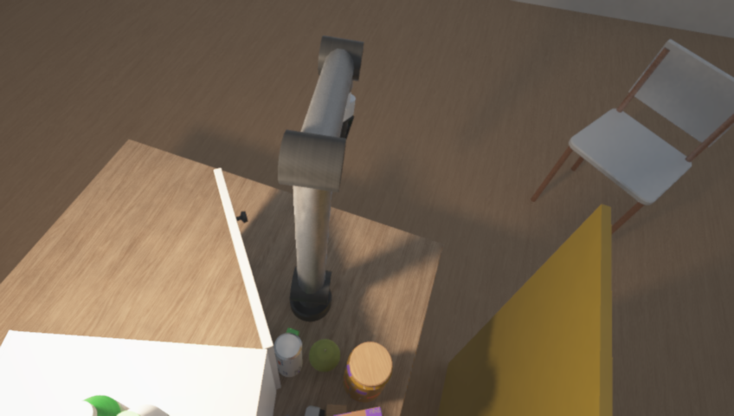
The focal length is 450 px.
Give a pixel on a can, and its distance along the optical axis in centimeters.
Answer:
[288, 354], 84.4 centimeters

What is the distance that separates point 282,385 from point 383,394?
213 mm

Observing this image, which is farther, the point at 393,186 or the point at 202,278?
the point at 393,186

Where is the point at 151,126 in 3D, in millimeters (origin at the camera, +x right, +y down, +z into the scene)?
(-1157, -440, 2407)

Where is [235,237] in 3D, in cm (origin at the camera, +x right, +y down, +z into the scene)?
(-23.3, 5.3, 79.3)

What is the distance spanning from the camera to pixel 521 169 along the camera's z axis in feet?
8.338

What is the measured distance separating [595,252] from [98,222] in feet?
3.702

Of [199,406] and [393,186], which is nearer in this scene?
[199,406]

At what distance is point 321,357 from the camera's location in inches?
36.27

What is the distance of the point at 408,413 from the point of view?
1747 mm

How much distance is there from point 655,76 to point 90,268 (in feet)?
7.486

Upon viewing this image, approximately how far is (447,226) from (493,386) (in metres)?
1.130

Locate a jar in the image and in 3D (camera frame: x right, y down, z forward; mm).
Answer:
(367, 372), at (1, 306, 835)

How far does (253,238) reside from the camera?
112.3cm

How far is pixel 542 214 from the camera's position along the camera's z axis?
2377 millimetres

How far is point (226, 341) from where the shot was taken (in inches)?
38.41

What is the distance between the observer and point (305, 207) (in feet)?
2.121

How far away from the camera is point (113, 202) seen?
1.135m

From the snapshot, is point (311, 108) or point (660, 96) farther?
point (660, 96)
